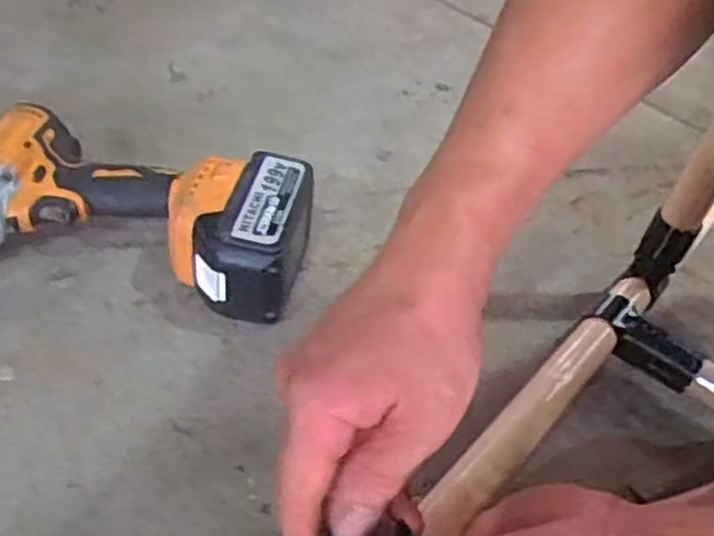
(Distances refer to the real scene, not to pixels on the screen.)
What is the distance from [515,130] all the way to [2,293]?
1.291ft

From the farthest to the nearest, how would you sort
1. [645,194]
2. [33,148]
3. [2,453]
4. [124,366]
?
1. [645,194]
2. [33,148]
3. [124,366]
4. [2,453]

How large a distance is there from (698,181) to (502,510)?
10.62 inches

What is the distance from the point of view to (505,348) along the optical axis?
22.75 inches

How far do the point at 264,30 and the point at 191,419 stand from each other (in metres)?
0.557

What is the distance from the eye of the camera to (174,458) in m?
0.479

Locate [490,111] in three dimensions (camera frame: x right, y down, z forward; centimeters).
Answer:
(5.7, -6.7, 34.5)

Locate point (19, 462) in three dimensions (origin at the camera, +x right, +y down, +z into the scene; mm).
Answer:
(-197, 113, 465)

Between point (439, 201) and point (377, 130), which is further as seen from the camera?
point (377, 130)

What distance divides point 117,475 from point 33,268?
7.63 inches

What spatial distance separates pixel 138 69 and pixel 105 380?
0.419 m

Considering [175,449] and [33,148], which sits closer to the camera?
[175,449]

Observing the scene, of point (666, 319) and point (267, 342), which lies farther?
point (666, 319)

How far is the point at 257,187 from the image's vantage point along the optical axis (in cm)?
55.4

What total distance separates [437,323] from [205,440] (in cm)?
21.5

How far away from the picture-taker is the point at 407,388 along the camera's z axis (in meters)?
0.333

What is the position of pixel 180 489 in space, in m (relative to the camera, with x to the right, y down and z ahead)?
(-0.102, 0.128, 0.464)

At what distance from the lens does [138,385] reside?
1.695 feet

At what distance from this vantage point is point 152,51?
0.852 metres

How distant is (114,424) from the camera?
0.493 metres

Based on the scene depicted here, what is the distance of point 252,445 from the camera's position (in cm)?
48.9

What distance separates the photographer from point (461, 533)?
0.422m

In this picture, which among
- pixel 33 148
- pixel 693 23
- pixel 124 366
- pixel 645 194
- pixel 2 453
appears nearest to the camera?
pixel 693 23
